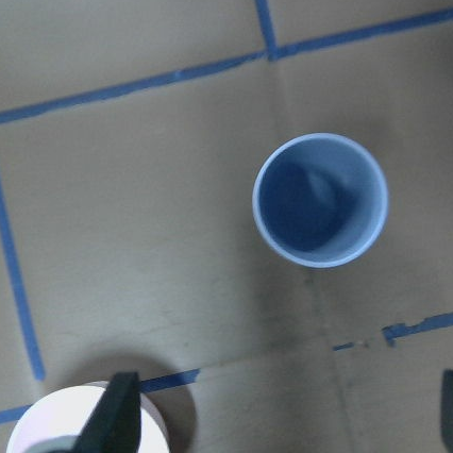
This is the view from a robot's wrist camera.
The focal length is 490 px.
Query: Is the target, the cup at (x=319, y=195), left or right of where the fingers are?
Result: right
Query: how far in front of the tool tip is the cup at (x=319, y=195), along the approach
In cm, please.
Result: 23.3
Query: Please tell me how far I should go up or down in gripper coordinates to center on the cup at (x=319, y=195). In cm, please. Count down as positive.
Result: -3.7
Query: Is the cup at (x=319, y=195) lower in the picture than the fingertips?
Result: no
